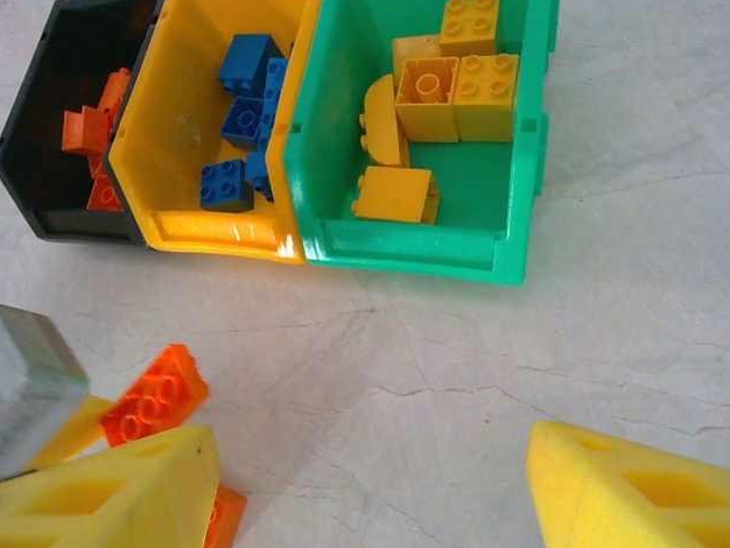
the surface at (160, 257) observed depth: 35 cm.
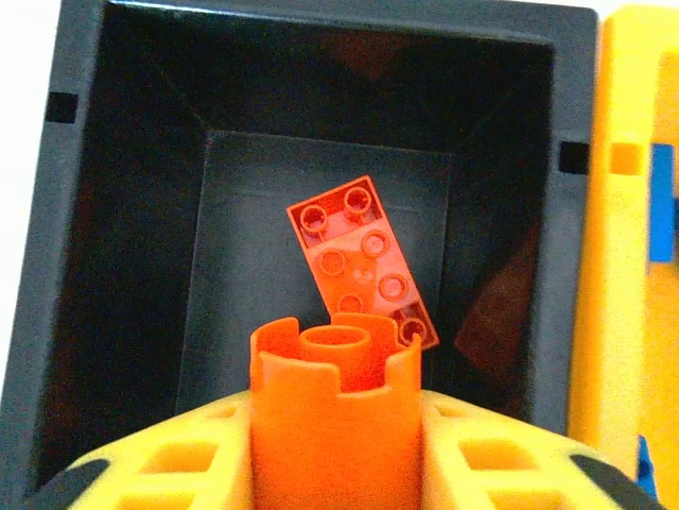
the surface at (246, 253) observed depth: 16 cm.
